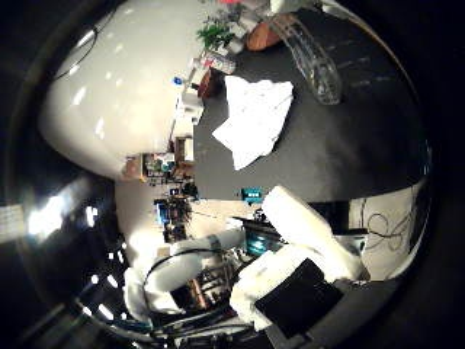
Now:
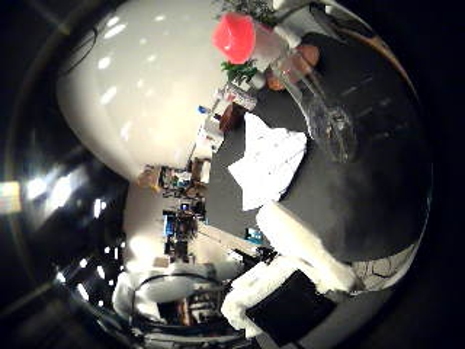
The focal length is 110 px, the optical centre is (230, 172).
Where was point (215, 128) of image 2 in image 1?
[194, 99]
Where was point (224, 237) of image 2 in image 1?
[220, 209]
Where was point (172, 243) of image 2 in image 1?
[170, 231]
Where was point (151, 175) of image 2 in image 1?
[134, 165]
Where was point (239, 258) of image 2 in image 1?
[239, 224]
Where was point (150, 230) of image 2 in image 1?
[145, 223]
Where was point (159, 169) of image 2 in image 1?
[140, 157]
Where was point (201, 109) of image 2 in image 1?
[176, 81]
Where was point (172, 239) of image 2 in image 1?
[168, 226]
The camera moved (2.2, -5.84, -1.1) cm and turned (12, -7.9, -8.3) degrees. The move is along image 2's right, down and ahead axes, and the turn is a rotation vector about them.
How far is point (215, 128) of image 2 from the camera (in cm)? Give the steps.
Same point in image 1: (194, 99)
Lens distortion: too large to triangulate
Depth ≈ 82.5 cm
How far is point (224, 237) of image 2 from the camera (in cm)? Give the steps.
Same point in image 1: (220, 209)
Lens distortion: too large to triangulate
Depth ≈ 197.1 cm
